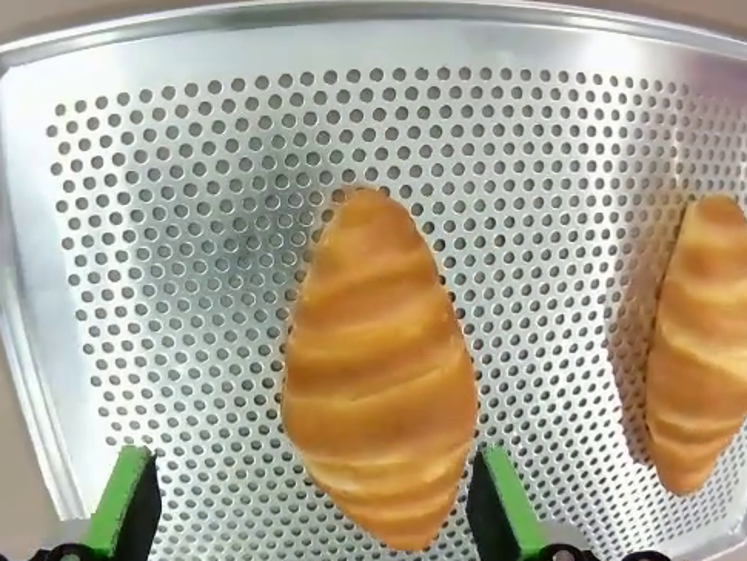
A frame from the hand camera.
The real width of the bread near column 379, row 392 is roughly 64 millimeters.
From where the picture was taken, the perforated metal tray near column 164, row 159 is about 188 millimeters away.
The distance of the perforated metal tray near column 164, row 159 from the bread near column 379, row 392 is about 109 millimeters.
